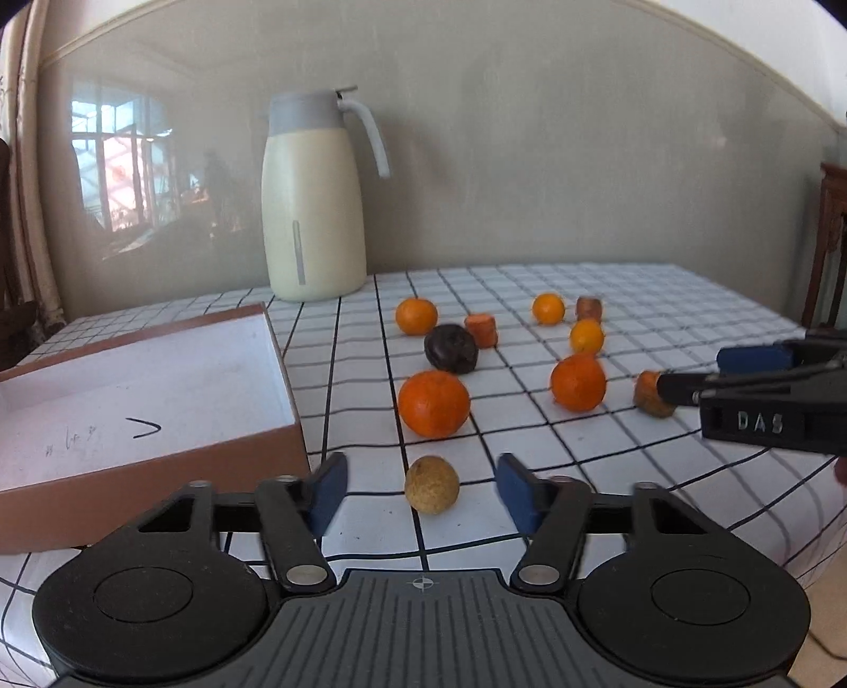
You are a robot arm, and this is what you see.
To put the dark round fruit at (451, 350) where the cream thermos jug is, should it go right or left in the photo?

Left.

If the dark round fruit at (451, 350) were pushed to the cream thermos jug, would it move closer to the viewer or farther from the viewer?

Farther.

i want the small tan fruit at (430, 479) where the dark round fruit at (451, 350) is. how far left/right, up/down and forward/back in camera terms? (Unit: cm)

Right by 1.7 centimetres, up by 6.3 centimetres, forward by 12.0 centimetres.

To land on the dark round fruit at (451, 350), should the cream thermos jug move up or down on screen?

Down.

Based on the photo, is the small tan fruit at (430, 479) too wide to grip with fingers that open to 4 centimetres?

No.

